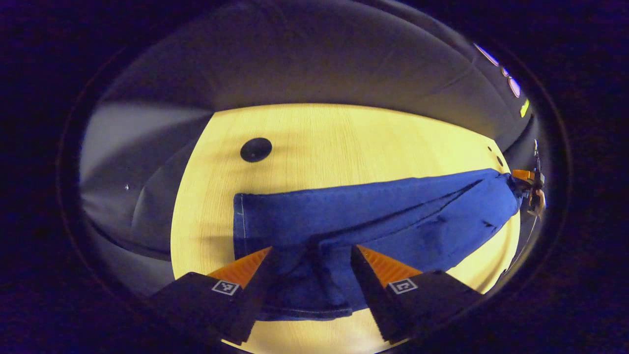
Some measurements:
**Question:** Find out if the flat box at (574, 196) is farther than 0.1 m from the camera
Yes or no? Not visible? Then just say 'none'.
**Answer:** none

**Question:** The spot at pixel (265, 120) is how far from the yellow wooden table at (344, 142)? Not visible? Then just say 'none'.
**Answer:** Around 0.157 m

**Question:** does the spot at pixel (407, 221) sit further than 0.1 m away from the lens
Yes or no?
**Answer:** Yes

